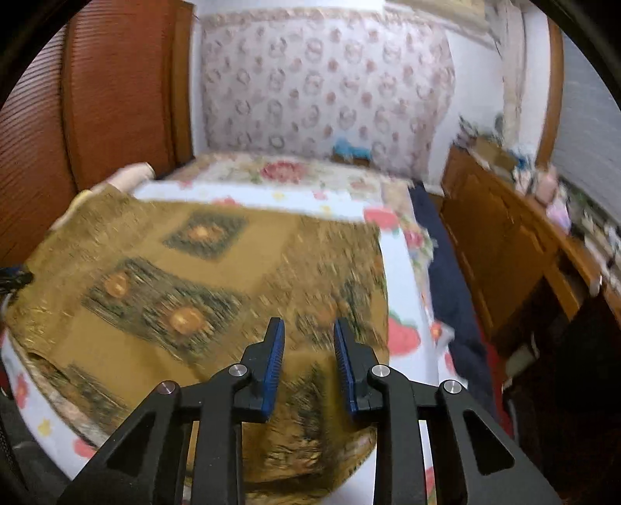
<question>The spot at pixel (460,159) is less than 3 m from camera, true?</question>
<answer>Yep</answer>
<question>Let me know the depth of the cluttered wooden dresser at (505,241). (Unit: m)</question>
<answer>Approximately 1.02 m</answer>
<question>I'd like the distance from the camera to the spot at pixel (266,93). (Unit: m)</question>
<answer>Approximately 1.72 m</answer>
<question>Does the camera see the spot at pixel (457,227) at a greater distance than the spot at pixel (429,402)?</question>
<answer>Yep</answer>
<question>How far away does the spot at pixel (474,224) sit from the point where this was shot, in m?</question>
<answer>Approximately 1.37 m</answer>
